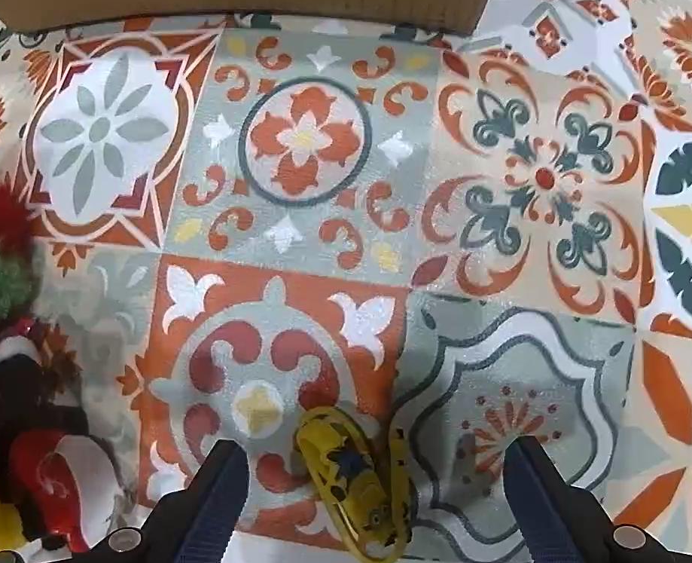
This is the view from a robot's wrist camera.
<question>the depth at the surface at column 509, row 70?</question>
<answer>Estimated at 16.9 centimetres.</answer>
<question>In this picture, how far from the camera is the surface at column 124, row 478?</question>
<answer>The camera is 16.0 centimetres from the surface at column 124, row 478.</answer>
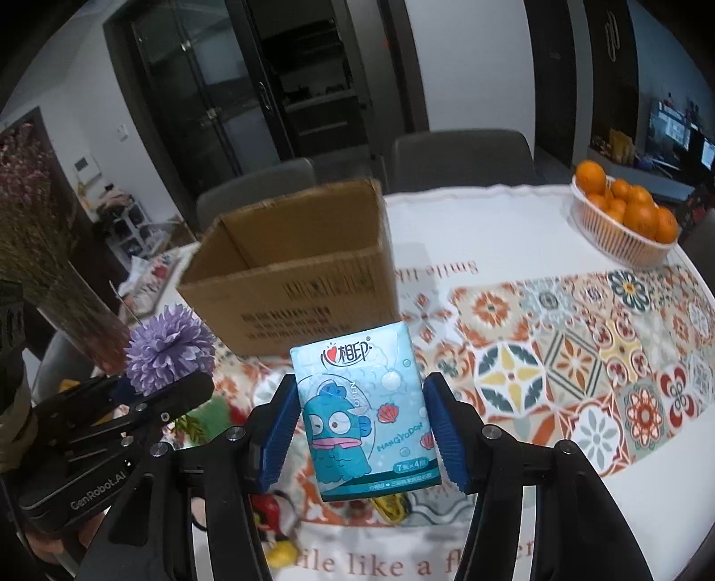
<question>the depth at the surface at column 296, row 182?</question>
<answer>Estimated at 59.1 centimetres.</answer>
<question>In this picture, how far from the camera is the surface at column 355, row 443?</question>
<answer>The camera is 9.9 centimetres from the surface at column 355, row 443.</answer>
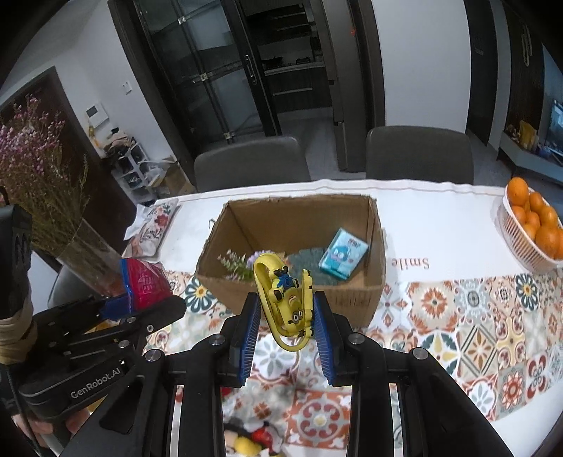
<question>the depth at the surface at column 397, row 233?</question>
<answer>Estimated at 41.2 centimetres.</answer>
<question>In this picture, how far from the camera is the surface at column 409, row 81?</question>
<answer>The camera is 81.3 centimetres from the surface at column 409, row 81.</answer>
